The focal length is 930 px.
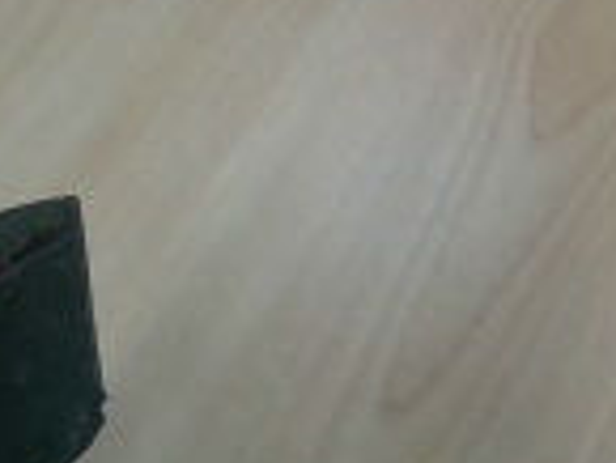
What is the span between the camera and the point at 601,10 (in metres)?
0.182

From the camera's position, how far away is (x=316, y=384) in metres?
0.156

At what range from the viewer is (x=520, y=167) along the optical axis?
6.61 inches

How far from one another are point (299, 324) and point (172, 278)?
1.04 inches

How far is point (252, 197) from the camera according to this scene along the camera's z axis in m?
0.178

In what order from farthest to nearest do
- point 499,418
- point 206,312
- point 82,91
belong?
point 82,91 → point 206,312 → point 499,418

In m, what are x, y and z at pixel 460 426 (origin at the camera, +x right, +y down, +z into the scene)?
(0.025, 0.031, 0.147)

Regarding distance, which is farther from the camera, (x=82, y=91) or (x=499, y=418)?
(x=82, y=91)

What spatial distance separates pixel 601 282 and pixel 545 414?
1.00 inches

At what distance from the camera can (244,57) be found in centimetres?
19.6

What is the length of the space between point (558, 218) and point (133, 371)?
0.258ft

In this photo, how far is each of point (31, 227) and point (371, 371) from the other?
0.080 meters

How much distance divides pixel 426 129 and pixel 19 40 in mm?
95

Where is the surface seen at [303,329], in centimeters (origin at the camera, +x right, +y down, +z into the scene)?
(0.0, 1.7, 16.2)

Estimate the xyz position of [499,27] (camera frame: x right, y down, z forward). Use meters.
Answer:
(0.040, -0.042, 0.186)

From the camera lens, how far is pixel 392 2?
19.6 centimetres

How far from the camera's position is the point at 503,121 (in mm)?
174

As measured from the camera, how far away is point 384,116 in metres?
0.181

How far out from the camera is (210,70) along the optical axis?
19.7cm

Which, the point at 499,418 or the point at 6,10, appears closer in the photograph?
the point at 499,418

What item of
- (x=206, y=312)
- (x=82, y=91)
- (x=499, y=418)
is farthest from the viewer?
(x=82, y=91)

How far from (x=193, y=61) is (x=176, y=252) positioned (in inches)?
1.80

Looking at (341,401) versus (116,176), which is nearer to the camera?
(341,401)
